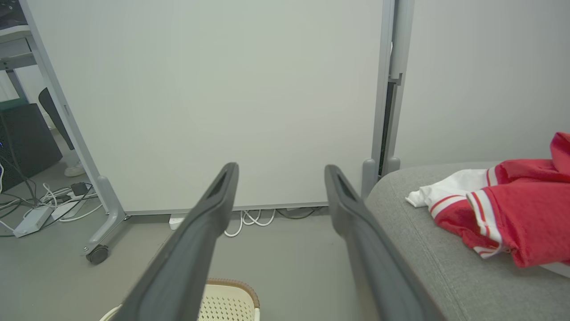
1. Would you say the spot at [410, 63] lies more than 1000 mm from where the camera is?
no
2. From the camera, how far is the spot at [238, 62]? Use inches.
23.2 in
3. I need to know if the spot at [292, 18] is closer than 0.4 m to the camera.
no
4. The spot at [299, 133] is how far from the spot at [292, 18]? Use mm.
305 mm
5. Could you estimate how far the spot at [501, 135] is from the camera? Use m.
0.650 m
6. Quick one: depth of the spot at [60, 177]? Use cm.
135.9 cm
